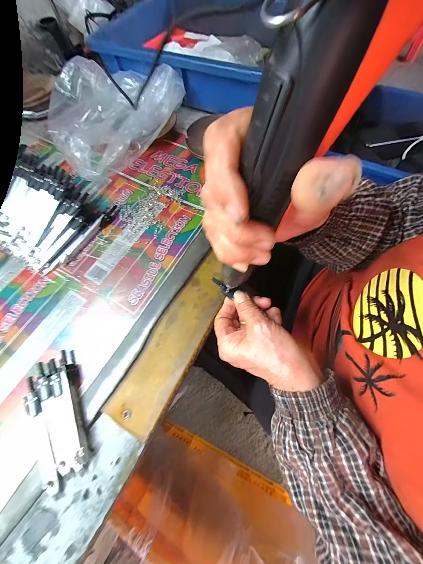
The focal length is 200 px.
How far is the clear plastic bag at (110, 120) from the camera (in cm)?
36.7
